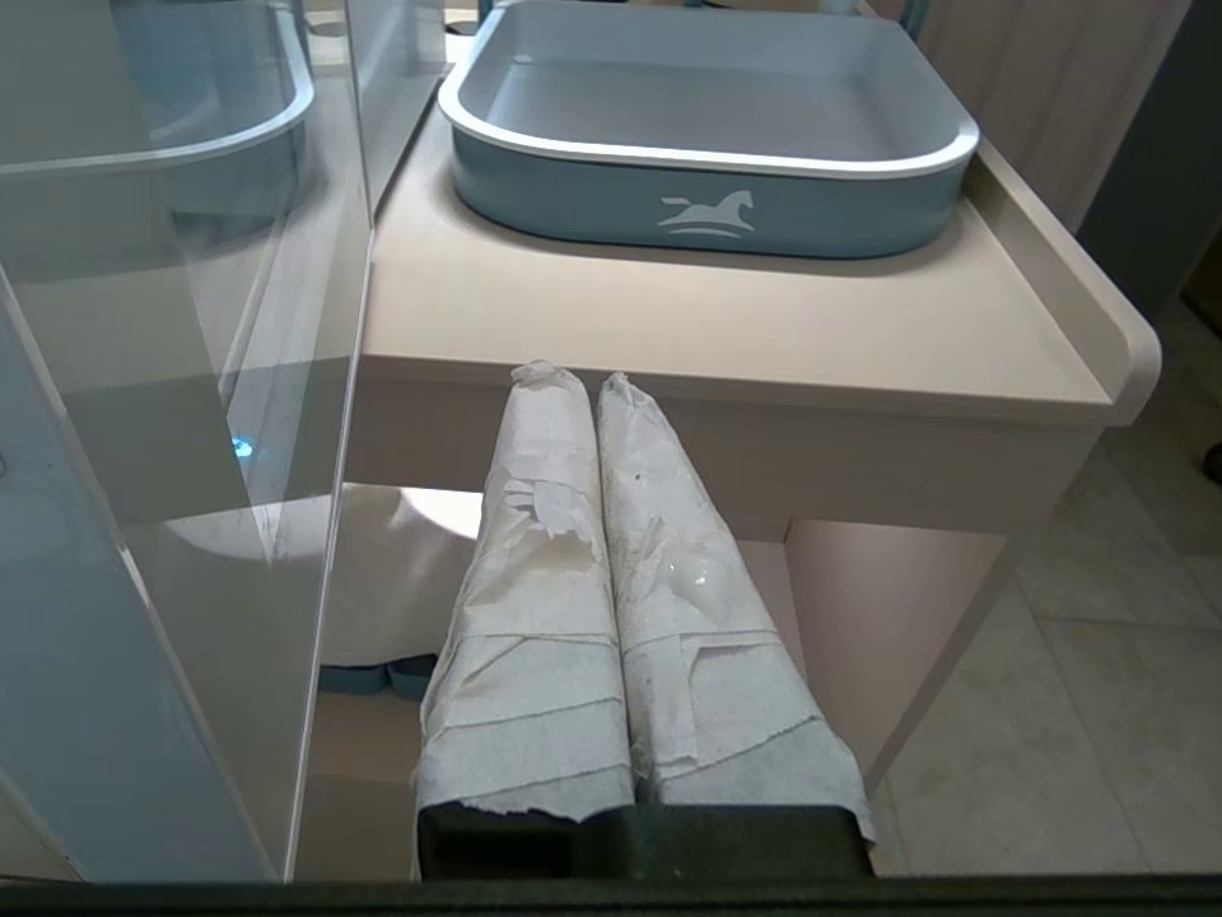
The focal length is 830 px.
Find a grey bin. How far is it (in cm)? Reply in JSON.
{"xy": [684, 129], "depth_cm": 64.8}
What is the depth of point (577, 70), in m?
0.729
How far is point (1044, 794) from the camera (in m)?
1.190
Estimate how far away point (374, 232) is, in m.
0.510
